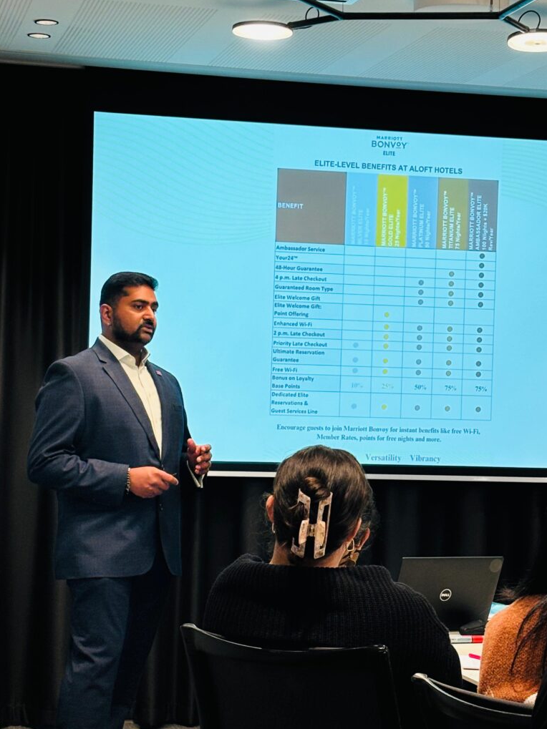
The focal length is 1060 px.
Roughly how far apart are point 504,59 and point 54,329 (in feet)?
6.95

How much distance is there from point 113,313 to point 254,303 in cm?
83

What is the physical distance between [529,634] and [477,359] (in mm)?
2766

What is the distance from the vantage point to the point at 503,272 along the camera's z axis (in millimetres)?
4637

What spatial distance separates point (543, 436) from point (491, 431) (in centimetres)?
25

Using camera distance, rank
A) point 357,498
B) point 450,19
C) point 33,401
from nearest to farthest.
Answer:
point 357,498 < point 450,19 < point 33,401

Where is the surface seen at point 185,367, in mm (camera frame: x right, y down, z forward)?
(-369, 12, 4414)

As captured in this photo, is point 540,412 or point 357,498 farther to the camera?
point 540,412

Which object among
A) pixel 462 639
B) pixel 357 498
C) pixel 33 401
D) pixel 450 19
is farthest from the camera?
pixel 33 401

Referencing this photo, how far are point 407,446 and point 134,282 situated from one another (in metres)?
1.45

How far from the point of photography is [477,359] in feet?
15.1

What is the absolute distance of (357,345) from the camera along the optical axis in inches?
179

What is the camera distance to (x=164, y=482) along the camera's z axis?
11.7 ft

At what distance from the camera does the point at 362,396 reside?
4.54m

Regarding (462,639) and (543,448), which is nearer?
(462,639)

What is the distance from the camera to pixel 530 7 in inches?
141

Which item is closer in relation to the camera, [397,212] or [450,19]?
[450,19]

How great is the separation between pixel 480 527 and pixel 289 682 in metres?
2.98

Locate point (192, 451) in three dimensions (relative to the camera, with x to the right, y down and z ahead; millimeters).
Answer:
(-295, 317, 3840)

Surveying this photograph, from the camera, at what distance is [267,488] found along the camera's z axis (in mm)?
4570

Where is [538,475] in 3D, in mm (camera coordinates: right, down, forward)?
(1168, 489, 4664)

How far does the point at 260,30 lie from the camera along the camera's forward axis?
3724 millimetres

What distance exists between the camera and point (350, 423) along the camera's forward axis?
14.9 ft
